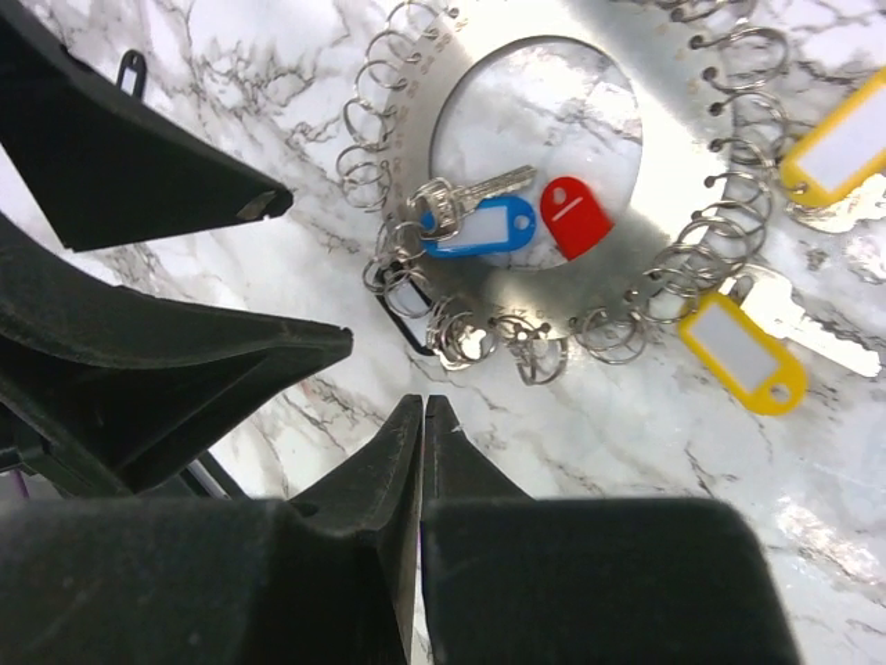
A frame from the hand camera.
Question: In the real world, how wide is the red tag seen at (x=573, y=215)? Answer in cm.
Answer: About 2.0 cm.

